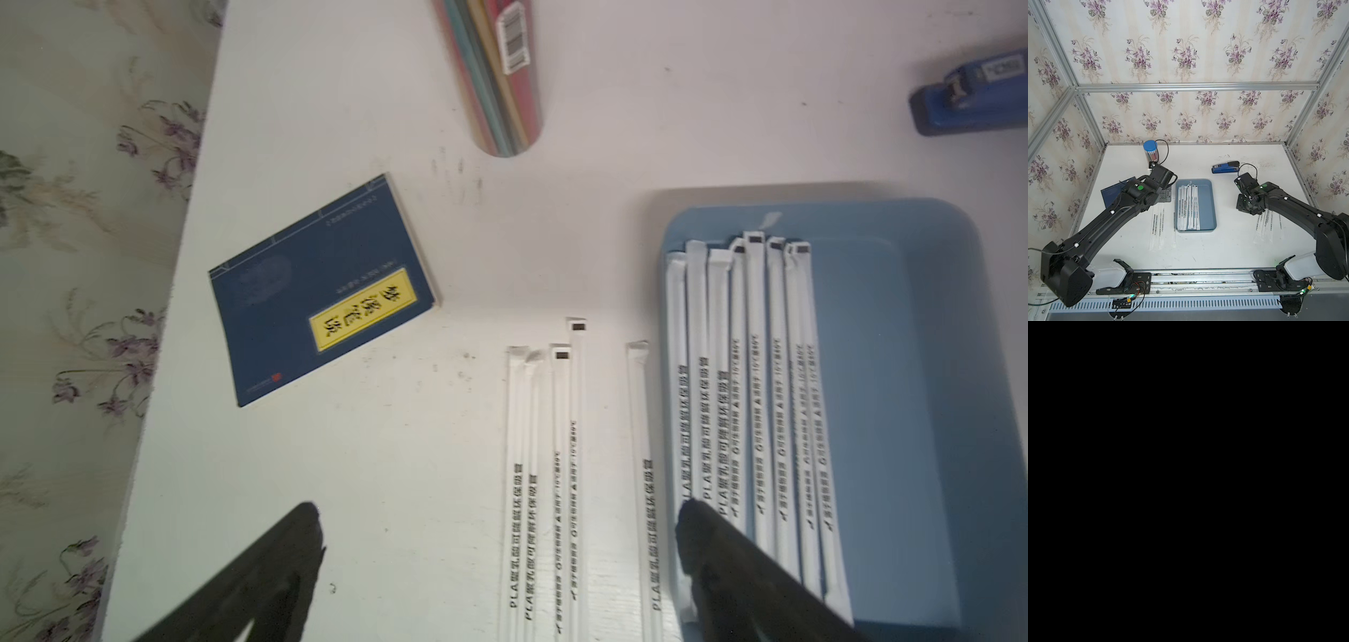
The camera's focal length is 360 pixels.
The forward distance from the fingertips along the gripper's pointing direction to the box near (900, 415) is 0.123 m.
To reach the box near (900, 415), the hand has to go right.
